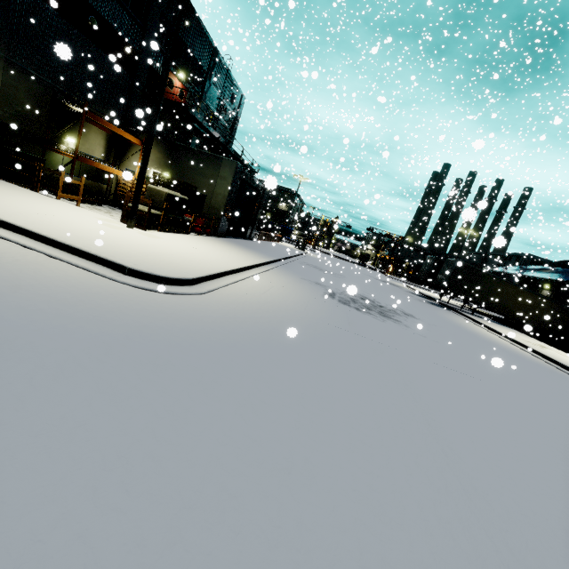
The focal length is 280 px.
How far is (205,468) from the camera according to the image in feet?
7.64

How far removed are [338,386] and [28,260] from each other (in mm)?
6108

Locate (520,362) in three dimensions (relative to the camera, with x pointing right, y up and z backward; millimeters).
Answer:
(9976, -3288, -12023)

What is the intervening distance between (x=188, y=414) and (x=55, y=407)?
110cm

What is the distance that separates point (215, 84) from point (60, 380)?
31.8 metres

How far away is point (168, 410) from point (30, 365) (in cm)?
142

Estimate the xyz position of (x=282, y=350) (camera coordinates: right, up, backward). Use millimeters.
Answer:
(-40, -1189, -5105)

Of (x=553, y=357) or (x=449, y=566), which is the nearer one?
(x=449, y=566)

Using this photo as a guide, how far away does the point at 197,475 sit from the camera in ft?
7.39

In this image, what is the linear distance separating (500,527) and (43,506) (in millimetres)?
3834

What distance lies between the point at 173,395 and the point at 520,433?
5882mm

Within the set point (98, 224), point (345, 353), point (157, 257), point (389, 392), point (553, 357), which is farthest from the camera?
point (553, 357)

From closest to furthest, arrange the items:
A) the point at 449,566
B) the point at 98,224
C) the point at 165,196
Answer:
1. the point at 449,566
2. the point at 98,224
3. the point at 165,196

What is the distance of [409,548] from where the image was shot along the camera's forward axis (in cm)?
223

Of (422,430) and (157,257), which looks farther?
(157,257)

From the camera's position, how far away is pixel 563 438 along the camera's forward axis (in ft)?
17.8

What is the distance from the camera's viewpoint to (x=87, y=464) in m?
2.05

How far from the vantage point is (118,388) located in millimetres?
2895

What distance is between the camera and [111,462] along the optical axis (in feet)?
6.97

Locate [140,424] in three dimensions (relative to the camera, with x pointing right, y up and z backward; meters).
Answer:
(-1.29, -1.25, -2.54)

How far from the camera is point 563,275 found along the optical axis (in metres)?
28.2

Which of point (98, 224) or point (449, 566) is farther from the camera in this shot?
point (98, 224)

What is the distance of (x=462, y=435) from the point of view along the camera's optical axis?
14.0ft
